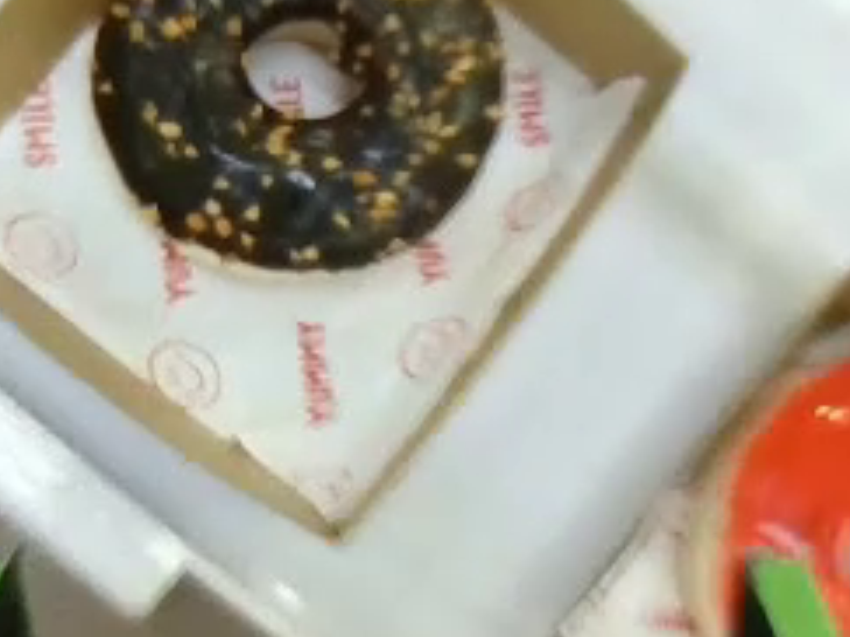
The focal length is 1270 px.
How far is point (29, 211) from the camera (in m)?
0.285
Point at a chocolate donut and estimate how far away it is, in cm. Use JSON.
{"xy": [271, 190], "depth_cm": 26.4}
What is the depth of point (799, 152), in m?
0.324
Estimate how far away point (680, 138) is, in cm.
31.8
